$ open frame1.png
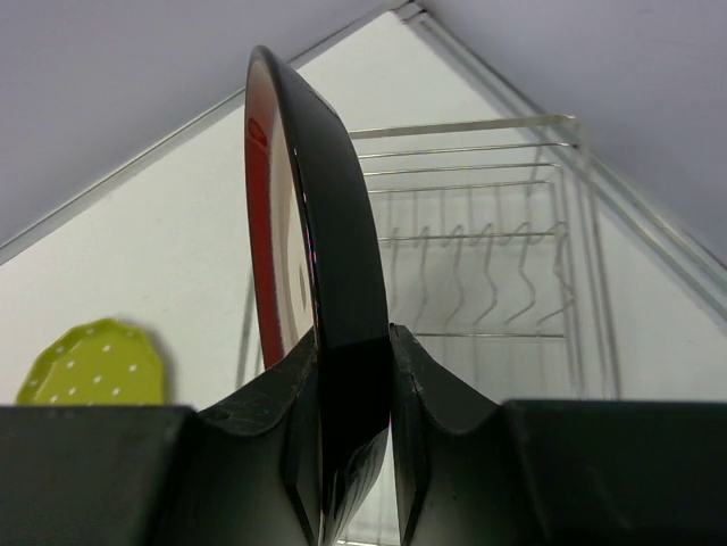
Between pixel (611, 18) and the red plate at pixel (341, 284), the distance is 44.9 cm.
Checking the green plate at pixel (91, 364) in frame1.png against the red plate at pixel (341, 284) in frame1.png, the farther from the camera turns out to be the green plate.
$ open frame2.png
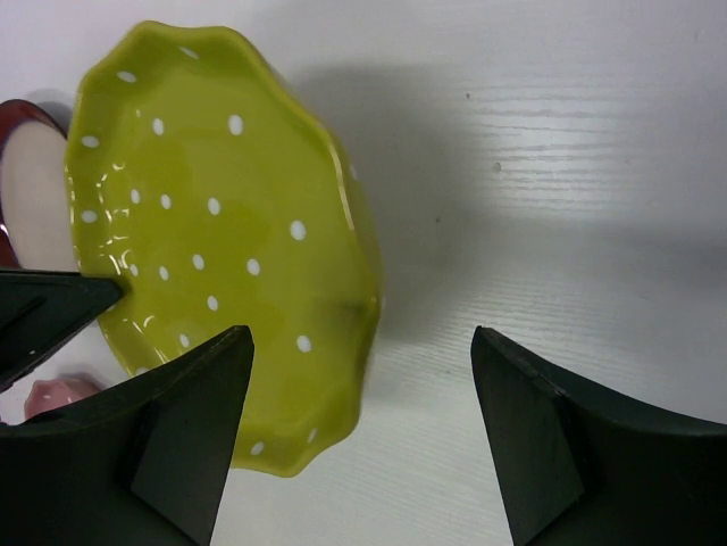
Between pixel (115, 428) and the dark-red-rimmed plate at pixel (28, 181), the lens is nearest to pixel (115, 428).
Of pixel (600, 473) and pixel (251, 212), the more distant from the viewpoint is pixel (251, 212).
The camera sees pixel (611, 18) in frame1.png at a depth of 41.2 cm.
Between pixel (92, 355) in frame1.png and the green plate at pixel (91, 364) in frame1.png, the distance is 1.1 cm.
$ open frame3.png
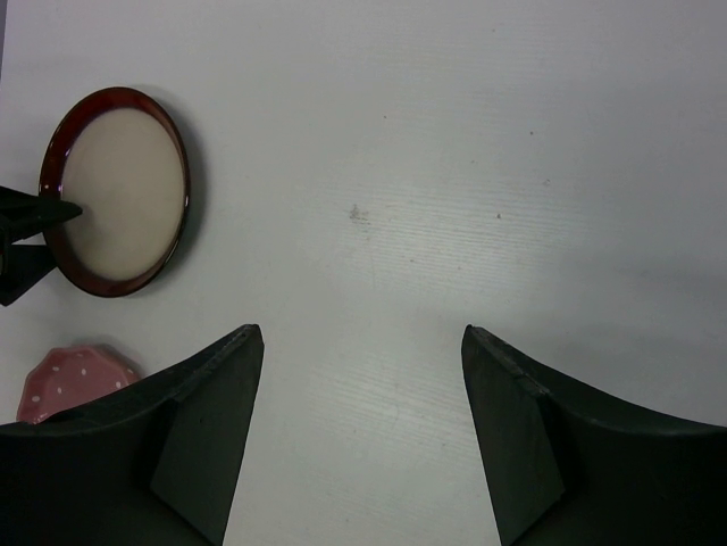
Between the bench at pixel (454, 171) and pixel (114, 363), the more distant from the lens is pixel (114, 363).
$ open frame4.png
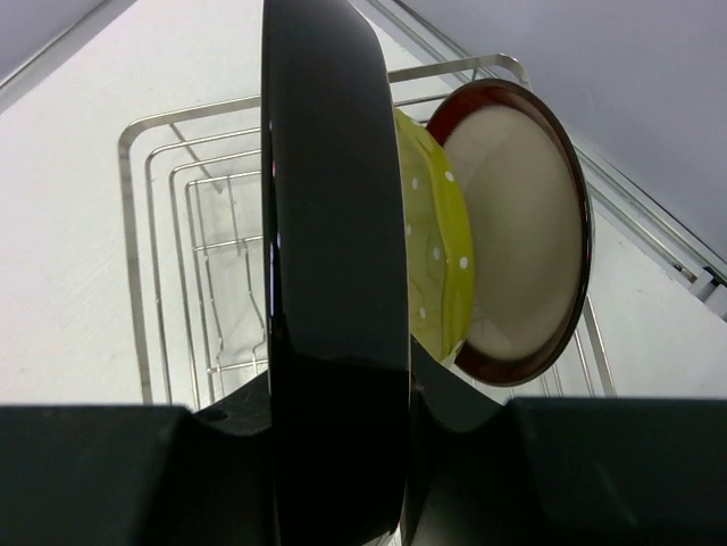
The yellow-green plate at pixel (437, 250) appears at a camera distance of 23.0 cm.
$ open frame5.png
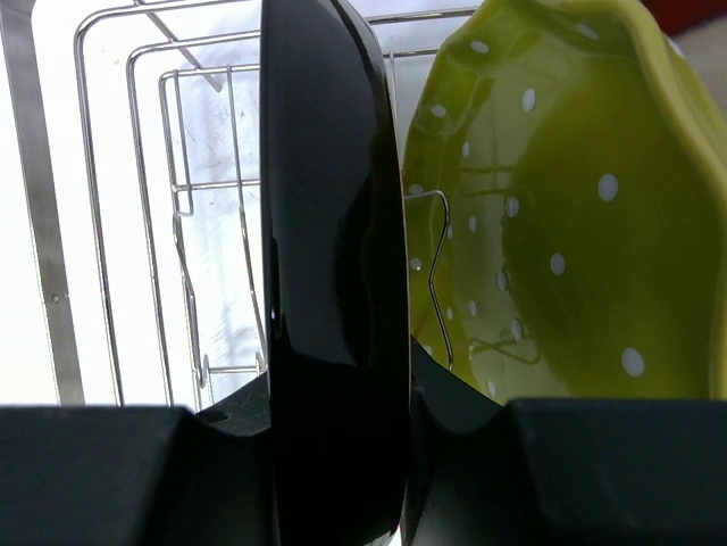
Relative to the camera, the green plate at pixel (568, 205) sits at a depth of 13.6 cm.
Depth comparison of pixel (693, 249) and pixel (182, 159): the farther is pixel (182, 159).
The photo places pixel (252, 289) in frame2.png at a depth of 19.4 cm.
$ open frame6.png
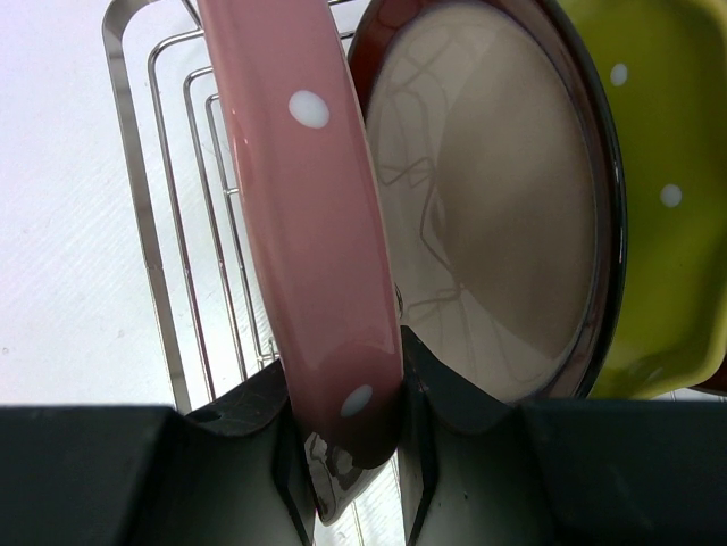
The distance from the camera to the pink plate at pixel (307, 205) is 8.0 cm.
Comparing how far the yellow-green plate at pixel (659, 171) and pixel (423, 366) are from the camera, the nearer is pixel (423, 366).
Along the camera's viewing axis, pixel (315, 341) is 8.5 cm out.
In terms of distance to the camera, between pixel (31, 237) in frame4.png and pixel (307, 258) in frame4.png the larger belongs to pixel (31, 237) in frame4.png.
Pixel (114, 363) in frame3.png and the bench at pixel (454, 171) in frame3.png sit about 36.3 cm from each other.
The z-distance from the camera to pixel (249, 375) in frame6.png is 30.9 cm.
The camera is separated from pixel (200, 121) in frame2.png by 18.4 cm.
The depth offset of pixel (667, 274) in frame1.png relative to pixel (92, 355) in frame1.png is -8.5 cm.
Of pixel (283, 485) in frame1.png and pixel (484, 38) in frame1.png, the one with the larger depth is pixel (484, 38) in frame1.png.
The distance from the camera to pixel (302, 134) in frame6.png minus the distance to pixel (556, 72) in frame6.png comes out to -4.8 cm.
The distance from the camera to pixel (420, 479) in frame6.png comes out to 7.3 cm.
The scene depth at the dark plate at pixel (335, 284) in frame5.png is 7.0 cm.
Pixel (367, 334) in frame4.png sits 7.0 cm from the camera.
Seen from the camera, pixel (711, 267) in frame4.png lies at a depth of 43.2 cm.
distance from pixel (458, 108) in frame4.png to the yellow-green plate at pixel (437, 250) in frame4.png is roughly 13.7 cm
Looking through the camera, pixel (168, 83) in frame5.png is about 27.3 cm away.
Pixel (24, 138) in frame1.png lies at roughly 55.6 cm from the camera.
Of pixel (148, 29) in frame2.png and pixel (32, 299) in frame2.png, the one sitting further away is pixel (32, 299) in frame2.png.
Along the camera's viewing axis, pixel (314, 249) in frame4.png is 6.7 cm out.
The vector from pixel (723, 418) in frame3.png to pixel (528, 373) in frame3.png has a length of 26.2 cm.
